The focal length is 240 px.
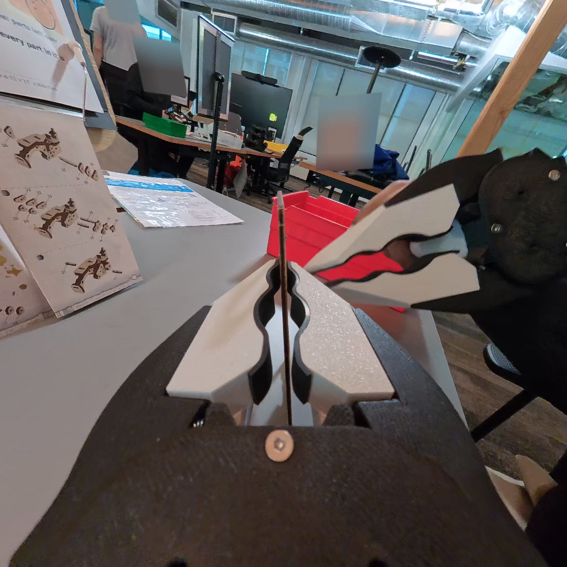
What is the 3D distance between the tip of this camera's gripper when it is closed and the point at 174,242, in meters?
0.304

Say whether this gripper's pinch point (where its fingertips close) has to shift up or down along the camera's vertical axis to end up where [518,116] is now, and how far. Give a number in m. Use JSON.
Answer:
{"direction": "up", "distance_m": 3.120}

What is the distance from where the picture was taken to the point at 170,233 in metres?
0.416

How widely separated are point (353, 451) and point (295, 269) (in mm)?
82

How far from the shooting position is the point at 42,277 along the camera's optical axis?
20.0 centimetres

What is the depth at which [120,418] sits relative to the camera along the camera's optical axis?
0.192 ft

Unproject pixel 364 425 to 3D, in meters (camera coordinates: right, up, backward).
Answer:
(0.020, -0.035, -0.059)

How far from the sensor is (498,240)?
0.135 metres

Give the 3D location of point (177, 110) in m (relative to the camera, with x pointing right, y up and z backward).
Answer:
(-1.104, 1.799, -2.475)

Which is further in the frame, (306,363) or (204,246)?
(204,246)

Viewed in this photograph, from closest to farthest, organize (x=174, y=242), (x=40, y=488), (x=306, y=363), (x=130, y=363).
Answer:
(x=306, y=363), (x=40, y=488), (x=130, y=363), (x=174, y=242)

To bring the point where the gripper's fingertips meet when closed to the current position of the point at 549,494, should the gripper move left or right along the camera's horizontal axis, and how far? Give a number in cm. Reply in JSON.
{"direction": "right", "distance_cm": 27.6}

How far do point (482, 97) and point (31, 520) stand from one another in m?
6.689

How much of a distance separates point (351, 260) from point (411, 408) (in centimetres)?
35.4

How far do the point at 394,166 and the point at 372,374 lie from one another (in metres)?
1.763

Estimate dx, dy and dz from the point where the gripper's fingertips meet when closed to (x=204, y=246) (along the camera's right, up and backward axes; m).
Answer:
(-0.136, 0.050, -0.258)

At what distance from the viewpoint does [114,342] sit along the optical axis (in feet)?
0.690

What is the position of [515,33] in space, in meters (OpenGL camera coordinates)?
(2.618, 2.818, -2.681)

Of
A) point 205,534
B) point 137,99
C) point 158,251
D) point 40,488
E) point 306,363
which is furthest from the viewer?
point 137,99

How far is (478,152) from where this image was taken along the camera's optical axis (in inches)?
84.82

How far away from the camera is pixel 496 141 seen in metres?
4.632

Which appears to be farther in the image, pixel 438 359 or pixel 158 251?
pixel 158 251

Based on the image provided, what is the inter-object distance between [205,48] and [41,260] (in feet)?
4.009

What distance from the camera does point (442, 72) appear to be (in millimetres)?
4462

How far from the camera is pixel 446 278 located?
140 mm

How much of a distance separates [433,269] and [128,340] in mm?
248

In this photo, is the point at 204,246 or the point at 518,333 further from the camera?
the point at 204,246
